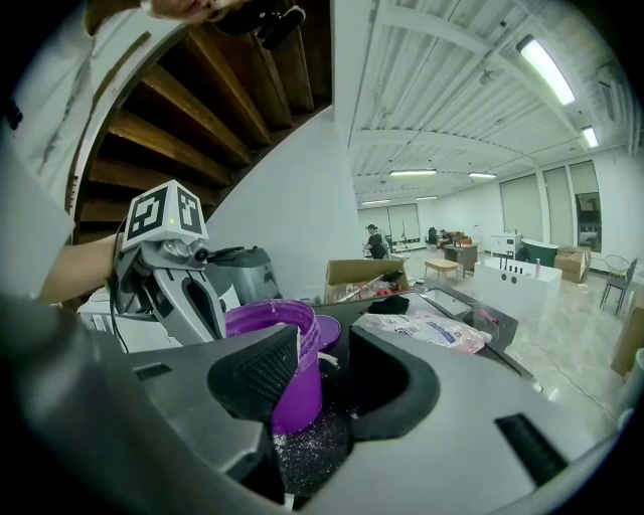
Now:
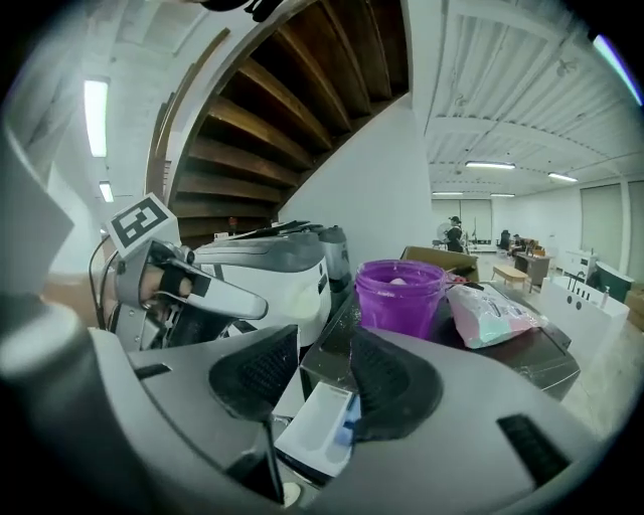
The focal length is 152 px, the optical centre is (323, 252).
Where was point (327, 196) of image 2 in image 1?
[247, 215]
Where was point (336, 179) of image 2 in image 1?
[256, 196]
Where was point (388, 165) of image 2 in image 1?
[309, 178]
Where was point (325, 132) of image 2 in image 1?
[242, 146]
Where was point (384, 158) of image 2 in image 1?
[305, 171]
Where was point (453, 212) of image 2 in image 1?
[378, 219]
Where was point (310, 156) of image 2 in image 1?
[228, 172]
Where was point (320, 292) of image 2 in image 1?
hidden
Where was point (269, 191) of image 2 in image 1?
hidden
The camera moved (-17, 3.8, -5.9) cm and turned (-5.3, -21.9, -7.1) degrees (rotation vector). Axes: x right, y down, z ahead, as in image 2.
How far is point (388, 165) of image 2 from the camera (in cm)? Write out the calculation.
In image 1: (309, 178)
Lens distortion: too large to triangulate
Depth by eye ≈ 131.4 cm
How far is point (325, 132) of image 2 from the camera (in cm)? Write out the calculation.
In image 1: (242, 146)
Lens distortion: too large to triangulate
Depth by eye ≈ 125.7 cm
